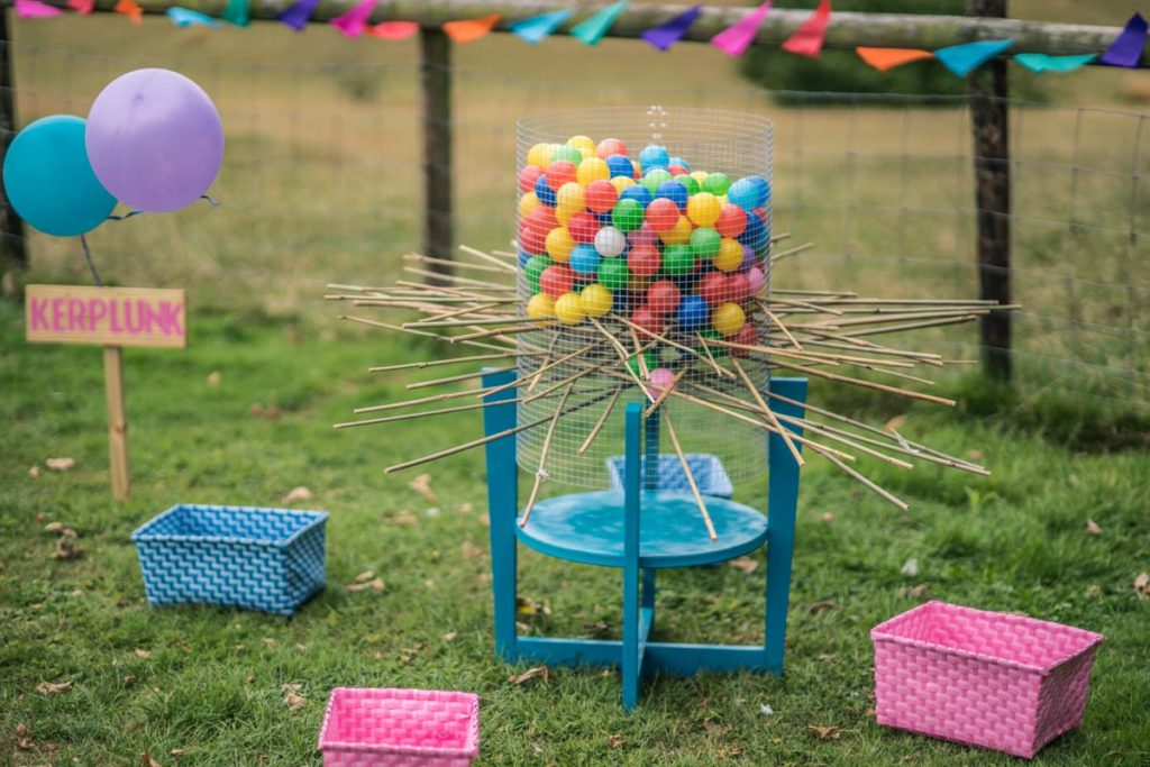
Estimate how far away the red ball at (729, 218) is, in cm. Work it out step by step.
Endpoints: (731, 203), (731, 238)
Physical span ~ 10.2 cm
Span in pixels = 238 - 203 = 35 px
Focal length ~ 1260 px
Distance = focal length * physical span / span in pixels = 1260 * 10.2 / 35 = 367.2 cm
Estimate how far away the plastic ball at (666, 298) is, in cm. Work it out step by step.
Endpoints: (663, 279), (663, 314)
Physical span ~ 10.0 cm
Span in pixels = 314 - 279 = 35 px
Distance = focal length * physical span / span in pixels = 1260 * 10.0 / 35 = 360.0 cm
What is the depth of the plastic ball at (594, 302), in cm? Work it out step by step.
Endpoints: (596, 283), (596, 317)
Physical span ~ 10.0 cm
Span in pixels = 317 - 283 = 34 px
Distance = focal length * physical span / span in pixels = 1260 * 10.0 / 34 = 370.6 cm
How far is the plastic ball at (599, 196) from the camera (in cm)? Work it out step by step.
Endpoints: (583, 194), (618, 194)
Physical span ~ 10.0 cm
Span in pixels = 618 - 583 = 35 px
Distance = focal length * physical span / span in pixels = 1260 * 10.0 / 35 = 360.0 cm
